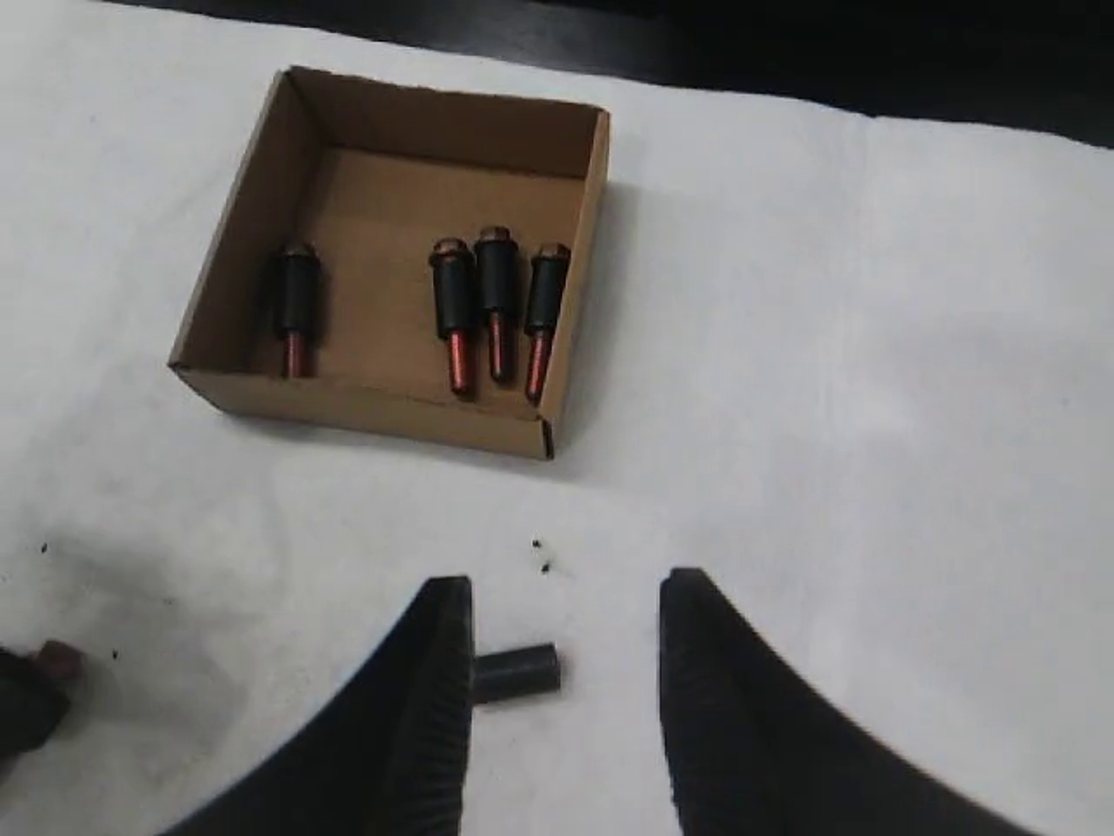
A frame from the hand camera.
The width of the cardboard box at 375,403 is 15.2cm.
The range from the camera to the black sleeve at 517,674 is 31.4cm.
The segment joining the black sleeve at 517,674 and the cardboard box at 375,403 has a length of 11.3cm.
